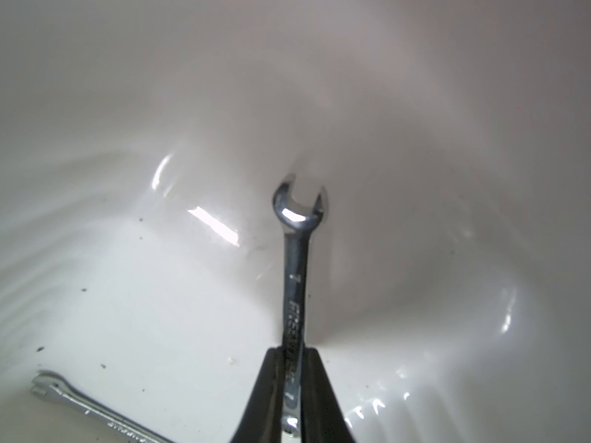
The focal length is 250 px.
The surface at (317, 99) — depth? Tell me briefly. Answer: Around 6.3 centimeters.
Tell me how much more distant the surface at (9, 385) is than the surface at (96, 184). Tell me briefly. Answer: Approximately 4.4 centimeters.
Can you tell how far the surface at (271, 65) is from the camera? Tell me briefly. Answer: That's 5.9 centimeters.
